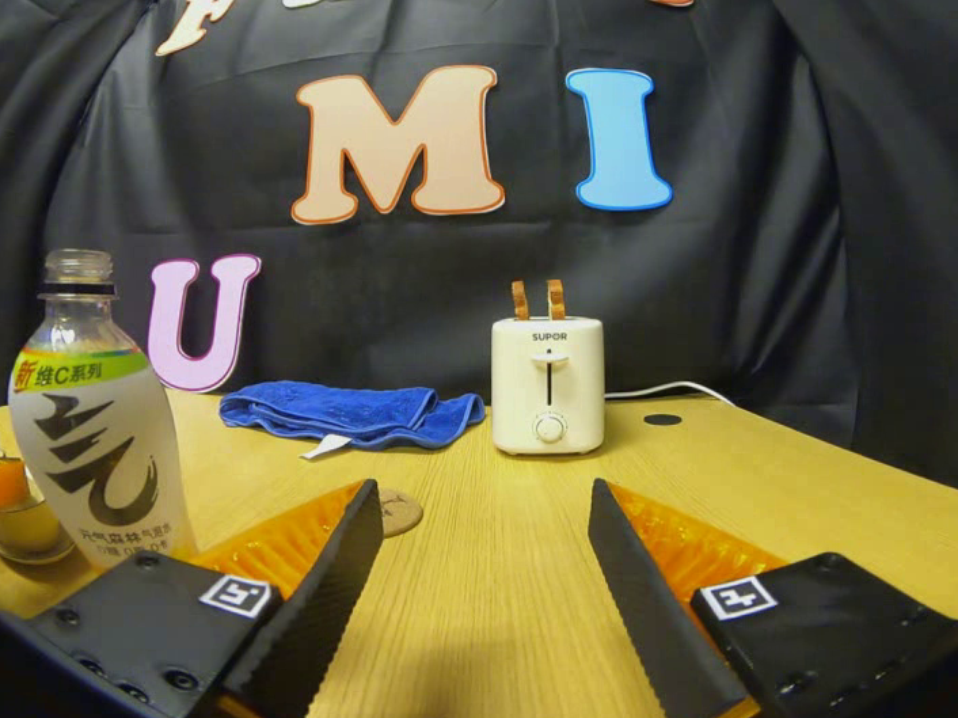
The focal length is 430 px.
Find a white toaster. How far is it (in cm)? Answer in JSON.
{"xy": [550, 373], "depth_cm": 45.1}
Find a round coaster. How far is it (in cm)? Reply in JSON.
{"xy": [399, 505], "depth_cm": 32.8}
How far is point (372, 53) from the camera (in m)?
0.723
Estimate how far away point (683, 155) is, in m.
0.788
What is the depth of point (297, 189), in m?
0.737
